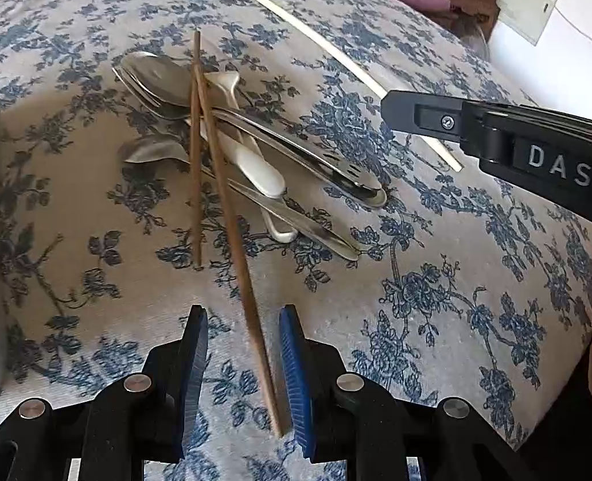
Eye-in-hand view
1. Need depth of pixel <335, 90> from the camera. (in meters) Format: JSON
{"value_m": 0.251}
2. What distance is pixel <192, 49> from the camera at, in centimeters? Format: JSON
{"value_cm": 25.2}
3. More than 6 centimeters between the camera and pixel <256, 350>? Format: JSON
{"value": true}
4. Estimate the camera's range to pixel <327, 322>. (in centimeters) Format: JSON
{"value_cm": 14.8}
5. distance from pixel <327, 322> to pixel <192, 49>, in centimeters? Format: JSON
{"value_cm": 23.9}
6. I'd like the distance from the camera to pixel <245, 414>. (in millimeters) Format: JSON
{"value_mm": 121}
